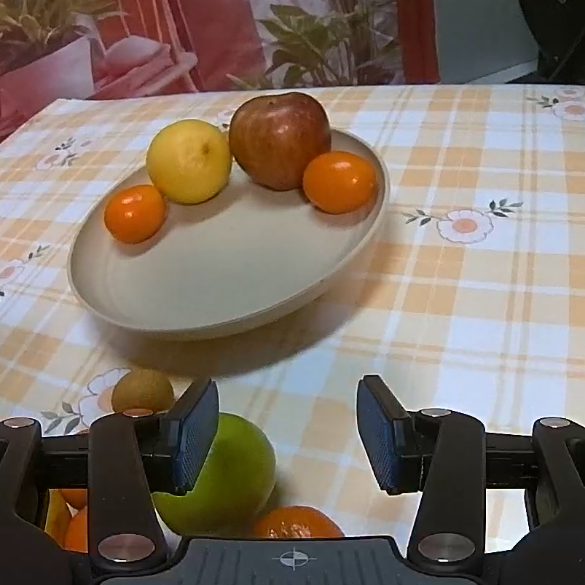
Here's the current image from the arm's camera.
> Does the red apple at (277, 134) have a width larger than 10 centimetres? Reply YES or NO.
NO.
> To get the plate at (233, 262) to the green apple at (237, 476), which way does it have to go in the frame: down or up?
down
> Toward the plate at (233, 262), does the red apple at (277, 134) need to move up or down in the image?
down
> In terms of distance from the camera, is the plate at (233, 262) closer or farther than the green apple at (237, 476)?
farther
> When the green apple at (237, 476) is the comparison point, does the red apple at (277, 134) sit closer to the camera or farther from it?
farther
